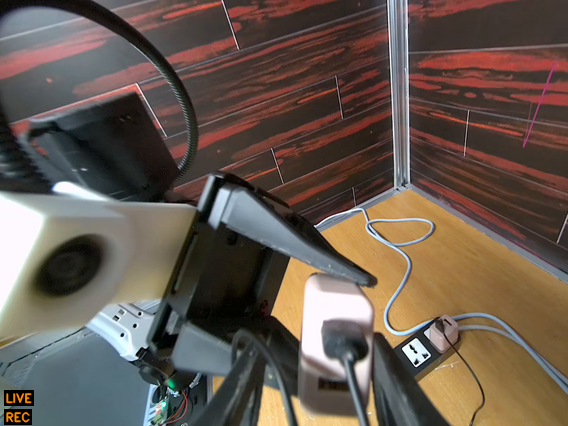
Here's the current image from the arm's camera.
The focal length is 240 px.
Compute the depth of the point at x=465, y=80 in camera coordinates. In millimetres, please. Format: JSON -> {"answer_mm": 481}
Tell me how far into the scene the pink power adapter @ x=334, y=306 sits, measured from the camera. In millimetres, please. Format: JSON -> {"answer_mm": 87}
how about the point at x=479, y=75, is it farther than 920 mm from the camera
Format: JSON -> {"answer": false}
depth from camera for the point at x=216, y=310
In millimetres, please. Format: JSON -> {"answer_mm": 140}
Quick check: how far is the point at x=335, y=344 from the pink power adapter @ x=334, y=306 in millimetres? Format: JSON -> {"answer_mm": 12}
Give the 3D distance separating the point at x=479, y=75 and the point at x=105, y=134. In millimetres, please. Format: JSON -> {"answer_mm": 627}
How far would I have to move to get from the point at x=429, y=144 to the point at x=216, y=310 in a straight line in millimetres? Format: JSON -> {"answer_mm": 736}
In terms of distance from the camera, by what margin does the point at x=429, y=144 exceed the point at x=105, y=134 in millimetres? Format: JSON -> {"answer_mm": 509}
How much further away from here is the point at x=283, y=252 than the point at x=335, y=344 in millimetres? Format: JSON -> {"answer_mm": 36}
